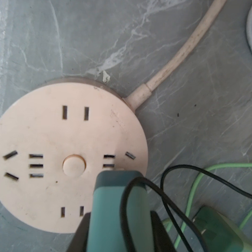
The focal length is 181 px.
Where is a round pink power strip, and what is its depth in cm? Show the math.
Pixel: (50, 140)
Endpoints: (1, 202), (124, 102)
Size in the image = sqrt((124 - 1)^2 + (202 - 102)^2) = 159 px
Physical size ≈ 9.7 cm
Depth = focal length * physical size / size in the image = 181 * 9.7 / 159 = 11.0 cm
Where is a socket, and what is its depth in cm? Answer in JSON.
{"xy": [71, 212], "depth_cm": 12.5}
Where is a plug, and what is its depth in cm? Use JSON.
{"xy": [114, 199], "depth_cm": 8.1}
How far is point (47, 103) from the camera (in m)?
0.10
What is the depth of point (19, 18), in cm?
11.5
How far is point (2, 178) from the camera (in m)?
0.11
